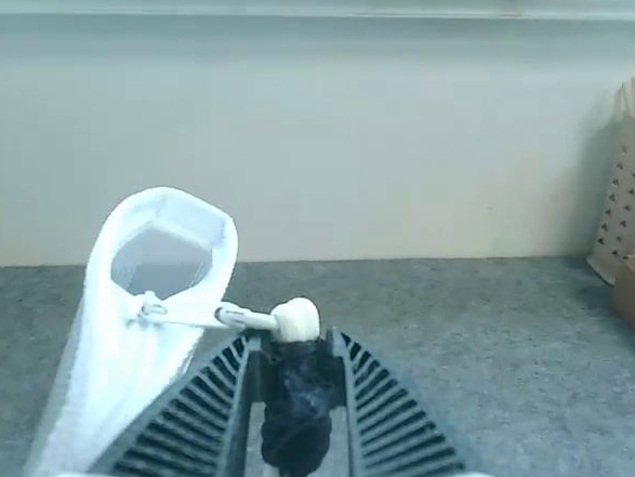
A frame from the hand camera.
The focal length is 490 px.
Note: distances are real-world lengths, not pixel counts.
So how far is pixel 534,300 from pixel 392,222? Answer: 6.4 in
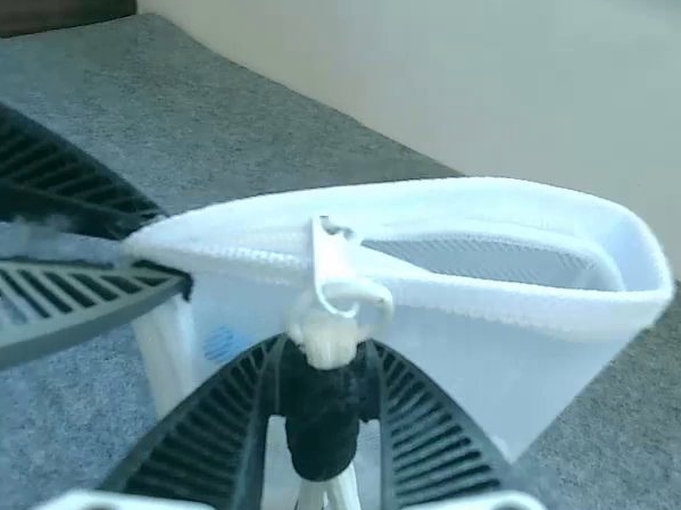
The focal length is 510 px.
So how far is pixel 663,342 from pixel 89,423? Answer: 15.9 in
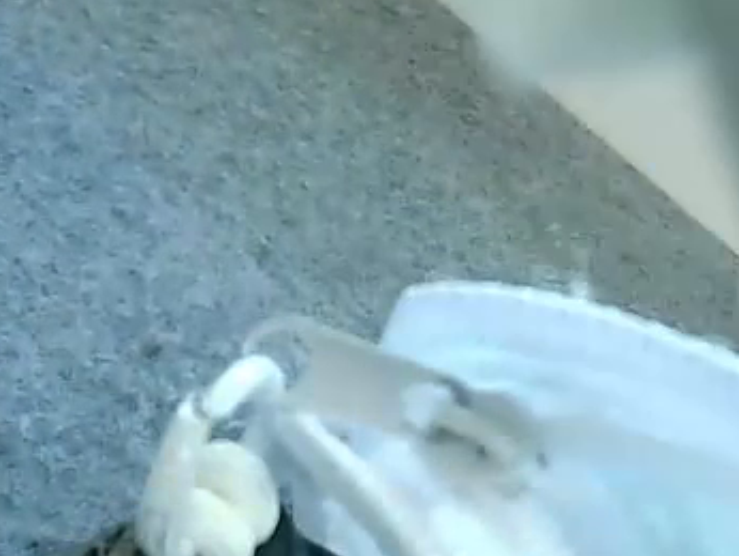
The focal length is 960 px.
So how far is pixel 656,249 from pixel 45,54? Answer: 10.9 in
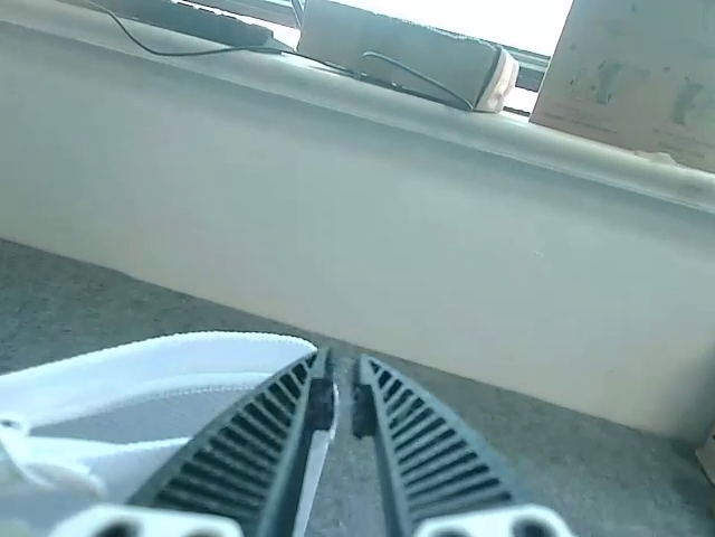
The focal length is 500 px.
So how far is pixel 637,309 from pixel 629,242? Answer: 2.9 in
